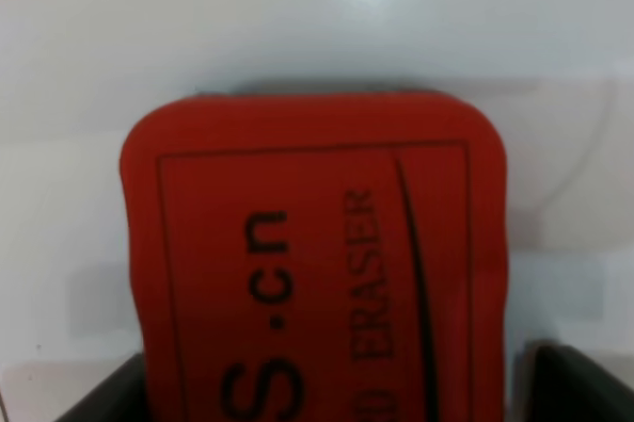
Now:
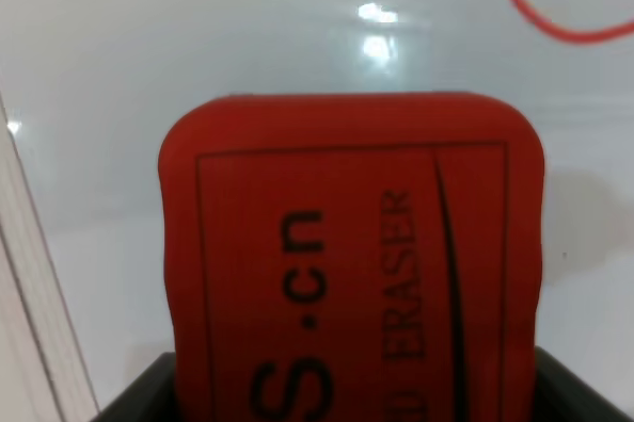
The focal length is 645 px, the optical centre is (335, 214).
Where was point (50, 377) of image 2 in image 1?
out of view
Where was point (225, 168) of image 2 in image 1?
moved
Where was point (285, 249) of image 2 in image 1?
moved
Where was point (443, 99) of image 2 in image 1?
moved
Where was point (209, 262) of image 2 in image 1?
moved
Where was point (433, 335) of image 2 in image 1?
moved
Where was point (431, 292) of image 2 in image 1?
moved
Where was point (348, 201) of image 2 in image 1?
moved
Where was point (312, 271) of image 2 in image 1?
moved
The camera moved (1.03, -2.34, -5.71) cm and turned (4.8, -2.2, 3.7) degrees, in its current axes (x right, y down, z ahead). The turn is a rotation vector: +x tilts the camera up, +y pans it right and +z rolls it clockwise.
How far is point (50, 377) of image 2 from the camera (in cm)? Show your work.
In image 1: out of view, so can't triangulate
Depth by eye: about 17.9 cm
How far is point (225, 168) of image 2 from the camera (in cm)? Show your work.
In image 1: it moved, so can't triangulate
Depth by eye: about 9.2 cm
